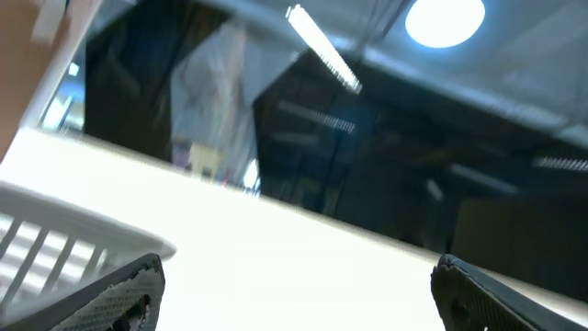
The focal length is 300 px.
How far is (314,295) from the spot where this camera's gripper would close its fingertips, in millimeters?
375

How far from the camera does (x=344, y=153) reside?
201.9cm

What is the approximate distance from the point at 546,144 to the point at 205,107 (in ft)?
7.82

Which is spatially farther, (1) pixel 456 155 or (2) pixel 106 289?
(1) pixel 456 155

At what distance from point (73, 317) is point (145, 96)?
2.01m

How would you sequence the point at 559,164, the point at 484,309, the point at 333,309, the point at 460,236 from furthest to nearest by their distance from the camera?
the point at 559,164
the point at 460,236
the point at 333,309
the point at 484,309

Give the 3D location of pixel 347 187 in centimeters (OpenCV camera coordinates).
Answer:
(34.7, 14.1, 200.6)

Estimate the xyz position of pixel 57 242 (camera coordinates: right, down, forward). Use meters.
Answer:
(-0.284, 0.091, 0.351)

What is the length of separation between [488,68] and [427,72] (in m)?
0.40

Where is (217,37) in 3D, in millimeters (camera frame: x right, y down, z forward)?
(-512, -838, 1934)

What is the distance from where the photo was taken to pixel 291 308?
1.343ft

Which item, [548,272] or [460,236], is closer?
[548,272]

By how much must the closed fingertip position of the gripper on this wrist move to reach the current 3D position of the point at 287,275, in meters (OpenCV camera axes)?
(-0.012, 0.130, 0.350)

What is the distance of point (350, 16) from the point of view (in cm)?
199.8

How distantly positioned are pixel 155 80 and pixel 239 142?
25.13 inches

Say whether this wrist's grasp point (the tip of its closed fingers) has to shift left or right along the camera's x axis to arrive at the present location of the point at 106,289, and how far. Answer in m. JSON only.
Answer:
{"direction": "left", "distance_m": 0.045}

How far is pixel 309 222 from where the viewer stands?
0.54 m

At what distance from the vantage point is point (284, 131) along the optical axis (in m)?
1.98

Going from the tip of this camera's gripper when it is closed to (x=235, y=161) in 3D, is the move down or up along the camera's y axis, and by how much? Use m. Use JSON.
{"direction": "up", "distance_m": 0.064}

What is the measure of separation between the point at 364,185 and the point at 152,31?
1.68 metres

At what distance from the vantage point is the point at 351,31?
202.3cm

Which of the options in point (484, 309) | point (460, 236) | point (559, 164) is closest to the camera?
point (484, 309)

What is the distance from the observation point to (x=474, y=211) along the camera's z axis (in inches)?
82.97

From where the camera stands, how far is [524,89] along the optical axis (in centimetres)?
201.1

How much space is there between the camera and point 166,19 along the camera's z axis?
187.8 cm

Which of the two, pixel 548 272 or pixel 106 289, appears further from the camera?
pixel 548 272

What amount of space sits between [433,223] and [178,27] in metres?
2.13
